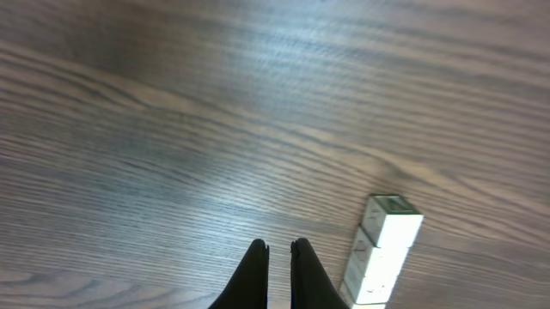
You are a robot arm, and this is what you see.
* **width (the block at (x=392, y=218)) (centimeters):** 4.4
